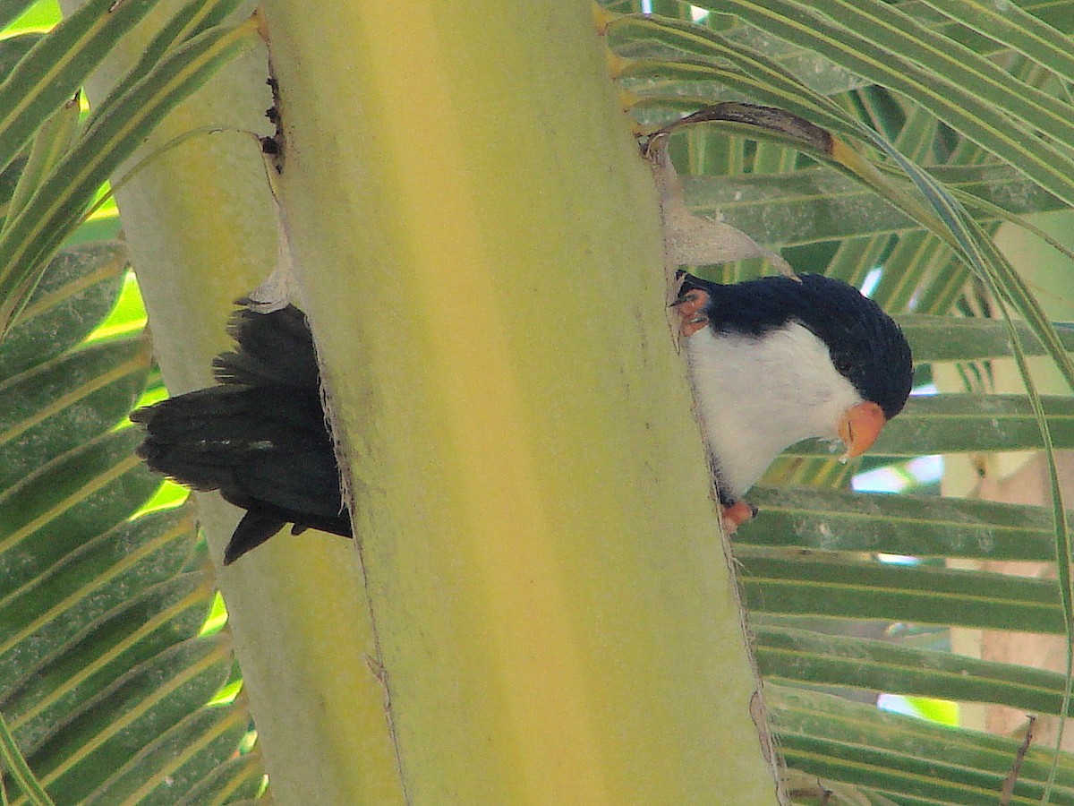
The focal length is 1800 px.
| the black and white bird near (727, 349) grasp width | 56 millimeters |
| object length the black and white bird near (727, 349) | 170 millimeters |
